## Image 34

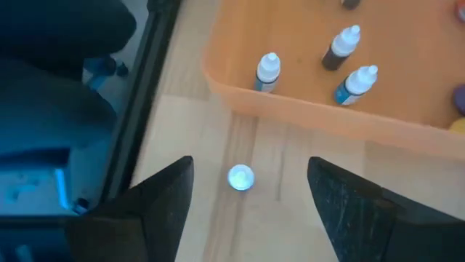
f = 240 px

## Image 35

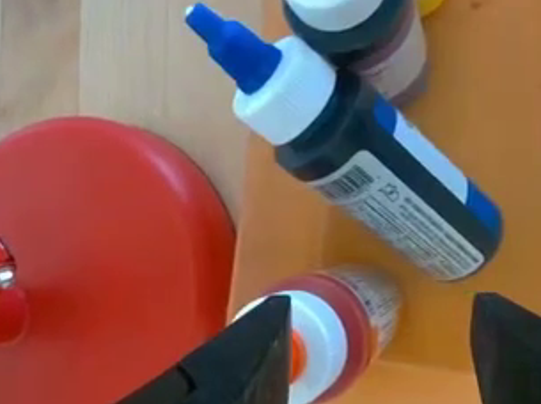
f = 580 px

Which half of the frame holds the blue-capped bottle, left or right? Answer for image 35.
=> right
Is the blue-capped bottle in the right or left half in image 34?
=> right
